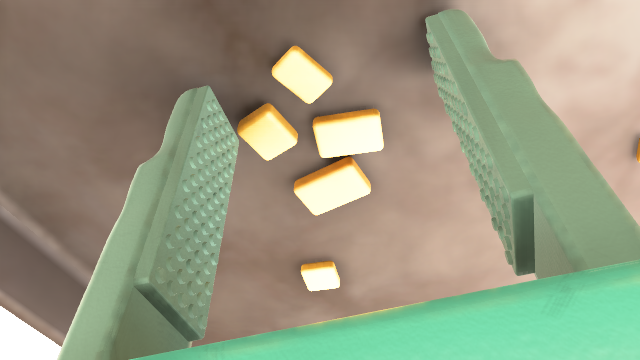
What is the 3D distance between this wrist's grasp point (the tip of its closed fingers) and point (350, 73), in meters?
0.008

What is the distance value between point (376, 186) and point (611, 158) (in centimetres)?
8.1

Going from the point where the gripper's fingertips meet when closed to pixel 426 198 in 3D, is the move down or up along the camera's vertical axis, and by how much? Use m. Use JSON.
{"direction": "down", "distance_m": 0.040}

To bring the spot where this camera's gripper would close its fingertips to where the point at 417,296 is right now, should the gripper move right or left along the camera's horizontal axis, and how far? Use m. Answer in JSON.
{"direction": "right", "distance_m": 0.045}

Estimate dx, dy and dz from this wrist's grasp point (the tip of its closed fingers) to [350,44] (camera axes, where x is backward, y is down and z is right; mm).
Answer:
(6, -7, 8)

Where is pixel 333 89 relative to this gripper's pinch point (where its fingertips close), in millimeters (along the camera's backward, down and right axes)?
(-4, 4, 3)

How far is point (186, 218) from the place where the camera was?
0.103 metres

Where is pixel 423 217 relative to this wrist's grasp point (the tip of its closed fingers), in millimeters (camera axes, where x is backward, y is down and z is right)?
(-40, 48, 40)

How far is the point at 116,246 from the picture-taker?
0.302 ft

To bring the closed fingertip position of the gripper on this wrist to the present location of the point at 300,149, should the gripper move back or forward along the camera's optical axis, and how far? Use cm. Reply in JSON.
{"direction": "forward", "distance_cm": 2.0}

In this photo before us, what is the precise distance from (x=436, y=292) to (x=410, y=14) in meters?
0.133

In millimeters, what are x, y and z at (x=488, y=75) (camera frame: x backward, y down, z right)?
(-94, -21, 34)

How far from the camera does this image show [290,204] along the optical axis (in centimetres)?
18.0

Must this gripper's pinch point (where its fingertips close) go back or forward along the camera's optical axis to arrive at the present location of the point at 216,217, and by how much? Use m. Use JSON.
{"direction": "back", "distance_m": 0.025}

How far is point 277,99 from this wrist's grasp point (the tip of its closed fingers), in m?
0.018

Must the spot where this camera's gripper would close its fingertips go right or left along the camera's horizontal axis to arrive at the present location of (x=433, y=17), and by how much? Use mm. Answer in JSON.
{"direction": "right", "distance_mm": 29}

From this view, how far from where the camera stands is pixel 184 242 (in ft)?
0.326

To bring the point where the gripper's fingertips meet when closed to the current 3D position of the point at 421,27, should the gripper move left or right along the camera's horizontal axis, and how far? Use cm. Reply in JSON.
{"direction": "right", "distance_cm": 2.8}

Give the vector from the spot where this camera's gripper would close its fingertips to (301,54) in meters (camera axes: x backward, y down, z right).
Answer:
(0.008, -0.003, -0.006)

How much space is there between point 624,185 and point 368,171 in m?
0.093
